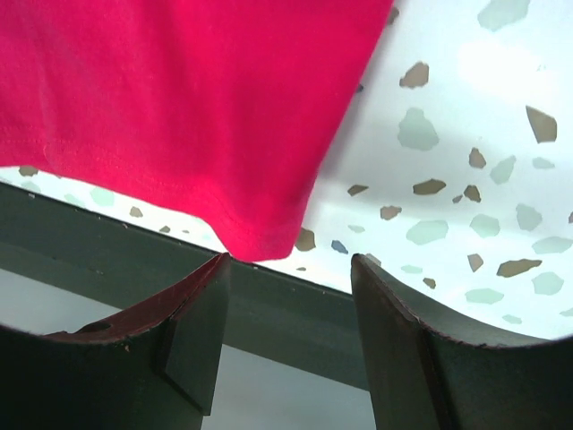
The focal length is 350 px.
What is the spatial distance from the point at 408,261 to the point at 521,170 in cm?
7.2

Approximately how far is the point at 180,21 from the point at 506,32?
114mm

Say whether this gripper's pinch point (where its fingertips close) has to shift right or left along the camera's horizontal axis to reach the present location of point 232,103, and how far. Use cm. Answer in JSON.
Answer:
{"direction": "left", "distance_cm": 2.4}

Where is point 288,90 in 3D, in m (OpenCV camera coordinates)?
(-0.002, -0.050, 0.135)

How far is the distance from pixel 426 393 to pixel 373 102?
10.8 centimetres

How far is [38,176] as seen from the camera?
22.1 cm

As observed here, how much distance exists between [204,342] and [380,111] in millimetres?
107

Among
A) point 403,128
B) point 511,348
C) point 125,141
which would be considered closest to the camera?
point 511,348

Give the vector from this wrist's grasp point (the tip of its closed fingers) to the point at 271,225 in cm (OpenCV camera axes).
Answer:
(-1.0, -1.6, 2.7)

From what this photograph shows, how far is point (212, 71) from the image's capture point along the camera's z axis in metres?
0.140

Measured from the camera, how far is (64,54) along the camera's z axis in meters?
0.148

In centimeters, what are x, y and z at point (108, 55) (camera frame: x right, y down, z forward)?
(-7.6, -6.8, 14.4)

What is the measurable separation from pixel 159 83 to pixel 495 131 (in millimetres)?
138

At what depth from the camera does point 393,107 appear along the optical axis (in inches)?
5.45

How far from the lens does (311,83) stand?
13.1 centimetres

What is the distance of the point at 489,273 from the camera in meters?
0.185

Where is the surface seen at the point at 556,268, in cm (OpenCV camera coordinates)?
(13.0, 2.4, 17.2)

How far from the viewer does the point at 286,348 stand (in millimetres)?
282

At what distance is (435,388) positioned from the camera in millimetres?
63

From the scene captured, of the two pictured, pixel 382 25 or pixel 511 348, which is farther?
pixel 382 25

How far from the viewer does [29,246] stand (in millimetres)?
271

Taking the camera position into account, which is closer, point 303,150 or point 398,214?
point 303,150

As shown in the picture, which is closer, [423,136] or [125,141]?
[423,136]

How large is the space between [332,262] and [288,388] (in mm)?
186

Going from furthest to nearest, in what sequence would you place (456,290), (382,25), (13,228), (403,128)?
(13,228)
(456,290)
(403,128)
(382,25)

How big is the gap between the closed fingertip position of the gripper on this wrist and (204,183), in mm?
63

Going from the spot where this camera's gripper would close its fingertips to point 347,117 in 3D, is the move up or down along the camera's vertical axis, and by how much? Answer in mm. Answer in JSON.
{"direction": "up", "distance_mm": 60}
